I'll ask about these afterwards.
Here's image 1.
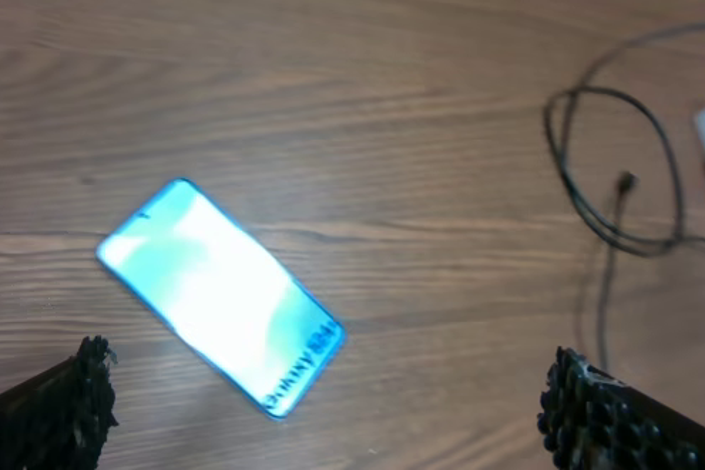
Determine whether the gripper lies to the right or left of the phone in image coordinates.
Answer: Right
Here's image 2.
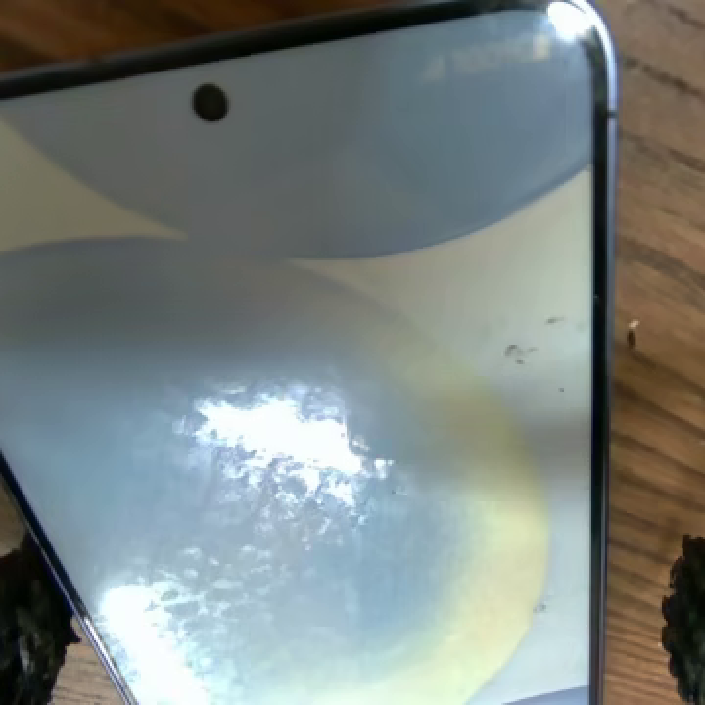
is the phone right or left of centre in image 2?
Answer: Left
